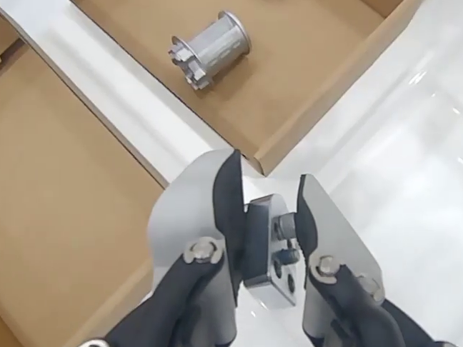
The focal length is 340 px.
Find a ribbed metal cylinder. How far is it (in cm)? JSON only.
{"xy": [211, 49], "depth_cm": 28.8}
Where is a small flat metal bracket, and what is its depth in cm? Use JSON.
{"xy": [268, 260], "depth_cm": 11.9}
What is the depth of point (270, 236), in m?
0.125
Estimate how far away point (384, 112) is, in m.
0.322
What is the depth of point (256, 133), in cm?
32.1
